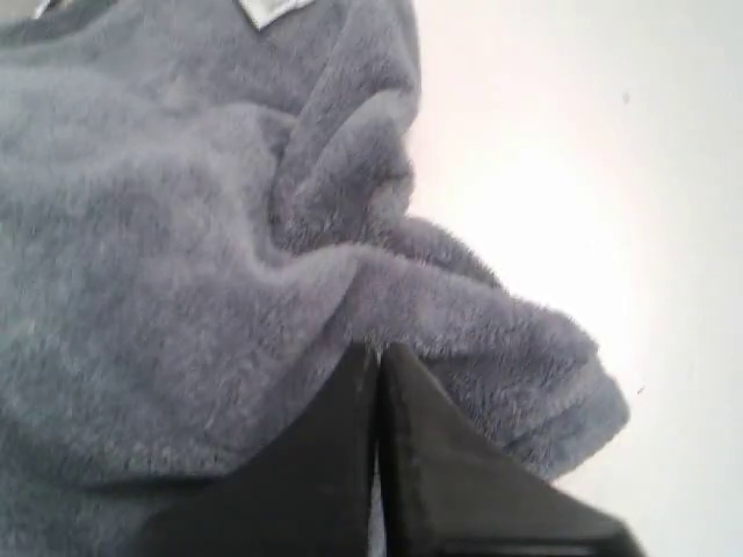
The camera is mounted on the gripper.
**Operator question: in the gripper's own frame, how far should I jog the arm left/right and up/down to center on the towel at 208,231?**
Left by 5.0 centimeters, up by 2.0 centimeters.

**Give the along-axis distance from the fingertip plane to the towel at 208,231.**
6.4 centimeters.

